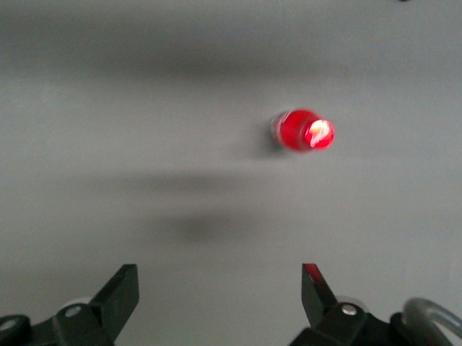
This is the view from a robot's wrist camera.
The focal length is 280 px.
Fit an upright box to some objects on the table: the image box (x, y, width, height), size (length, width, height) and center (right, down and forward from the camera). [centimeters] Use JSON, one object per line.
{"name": "red bottle", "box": [271, 109, 64, 43], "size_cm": [4.4, 4.1, 16.6], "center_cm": [7.3, -5.4, 33.9]}

